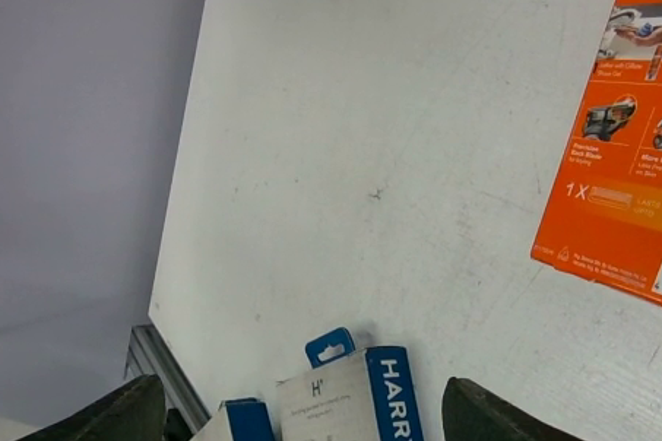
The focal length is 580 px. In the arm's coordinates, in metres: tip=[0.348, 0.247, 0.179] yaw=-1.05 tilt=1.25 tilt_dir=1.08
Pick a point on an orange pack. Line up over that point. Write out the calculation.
Orange pack: at (659, 215)
Spot straight below the gripper: (644, 364)
Offset right in the image ≈ 0.021 m
Offset up in the image ≈ 0.057 m
Image right, in the arm's axes = (cos(yaw), sin(yaw)) = (cos(-1.05), sin(-1.05)) = (0.498, -0.867)
Image up, in the arm's axes = (-sin(yaw), cos(yaw)) = (0.867, 0.498)
Move = offset right × image right + offset up × image up = 0.021 × (0.498, -0.867) + 0.057 × (0.867, 0.498) = (0.060, 0.010) m
Goal = tip + move = (0.348, 0.247) + (0.060, 0.010) = (0.408, 0.257) m
Length of the move = √(0.060² + 0.010²) = 0.061 m
Lined up already (within 0.02 m)? 0.061 ≥ 0.02, so no
